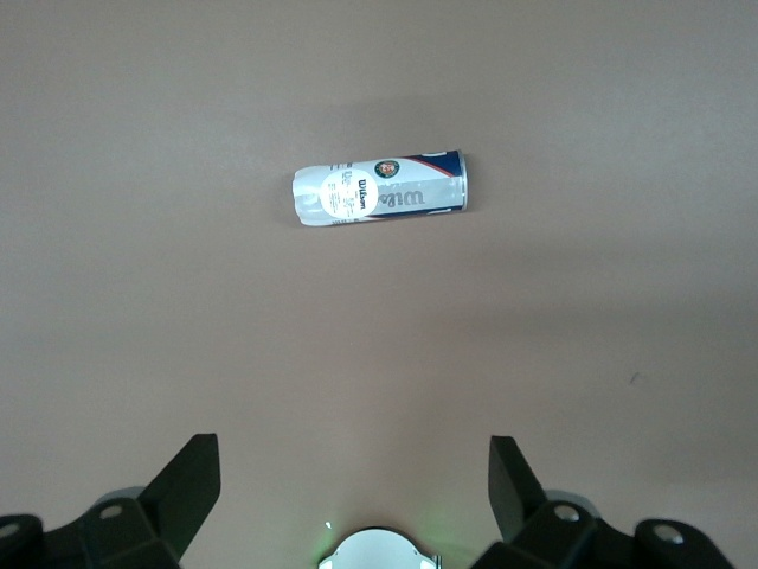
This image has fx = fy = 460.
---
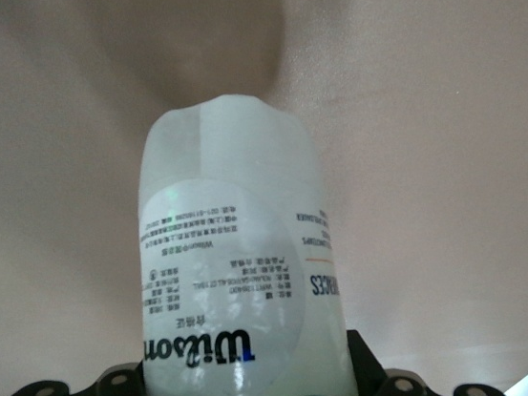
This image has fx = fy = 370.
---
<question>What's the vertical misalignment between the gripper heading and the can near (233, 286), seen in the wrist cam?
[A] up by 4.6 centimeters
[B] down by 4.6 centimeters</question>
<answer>[A]</answer>
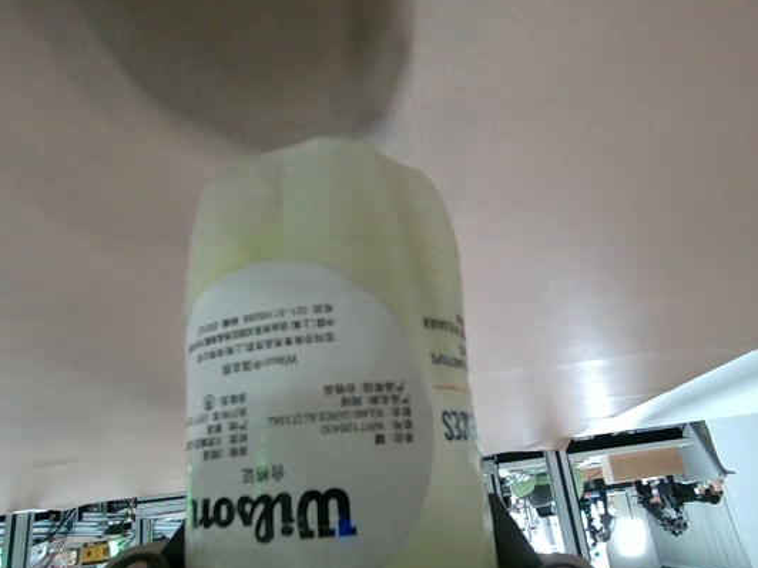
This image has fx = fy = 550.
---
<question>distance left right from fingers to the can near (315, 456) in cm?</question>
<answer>left by 0.4 centimeters</answer>
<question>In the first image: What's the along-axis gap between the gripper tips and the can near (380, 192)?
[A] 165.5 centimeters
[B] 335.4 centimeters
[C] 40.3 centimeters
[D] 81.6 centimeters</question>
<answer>[C]</answer>
